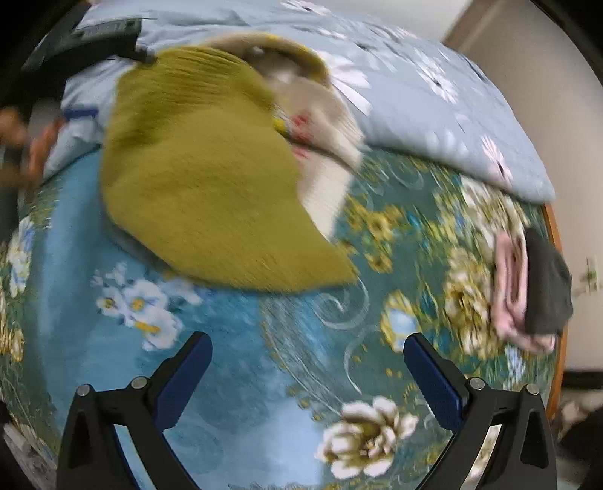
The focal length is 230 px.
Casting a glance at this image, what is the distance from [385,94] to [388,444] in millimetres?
591

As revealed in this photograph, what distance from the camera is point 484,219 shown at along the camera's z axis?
1.091 feet

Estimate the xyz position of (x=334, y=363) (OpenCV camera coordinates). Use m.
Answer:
(0.041, 0.134, 0.282)

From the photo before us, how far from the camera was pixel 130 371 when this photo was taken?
0.830 feet

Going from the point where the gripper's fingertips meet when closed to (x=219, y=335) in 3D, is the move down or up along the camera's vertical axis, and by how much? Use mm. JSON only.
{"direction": "down", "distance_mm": 61}

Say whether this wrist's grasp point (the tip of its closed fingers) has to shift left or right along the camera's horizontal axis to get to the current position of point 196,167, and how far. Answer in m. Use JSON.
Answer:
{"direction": "left", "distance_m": 0.115}

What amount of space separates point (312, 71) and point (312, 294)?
13.25 inches

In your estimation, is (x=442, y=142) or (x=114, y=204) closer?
(x=114, y=204)

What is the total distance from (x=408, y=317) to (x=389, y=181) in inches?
8.16

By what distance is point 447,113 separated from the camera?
339 millimetres

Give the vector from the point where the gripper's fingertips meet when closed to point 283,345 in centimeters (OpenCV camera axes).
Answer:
(-2.6, 7.0, 15.0)

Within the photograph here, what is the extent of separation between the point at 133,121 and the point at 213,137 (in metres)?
0.109

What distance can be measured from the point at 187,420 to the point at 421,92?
725 millimetres

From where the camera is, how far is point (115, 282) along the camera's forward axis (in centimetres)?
28.2

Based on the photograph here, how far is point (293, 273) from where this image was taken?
0.893 ft

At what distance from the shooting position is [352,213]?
1.033 feet

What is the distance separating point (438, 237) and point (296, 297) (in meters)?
0.233

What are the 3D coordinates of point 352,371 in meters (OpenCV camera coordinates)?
(0.065, 0.147, 0.281)

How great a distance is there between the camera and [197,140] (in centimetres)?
21.0

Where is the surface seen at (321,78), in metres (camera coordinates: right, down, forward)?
(0.028, -0.289, 0.283)

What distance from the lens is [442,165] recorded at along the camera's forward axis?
1.161ft

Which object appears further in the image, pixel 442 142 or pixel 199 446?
pixel 442 142

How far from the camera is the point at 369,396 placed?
272 mm

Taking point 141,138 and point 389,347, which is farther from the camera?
point 389,347

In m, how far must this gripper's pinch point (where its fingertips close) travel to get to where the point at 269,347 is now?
0.172
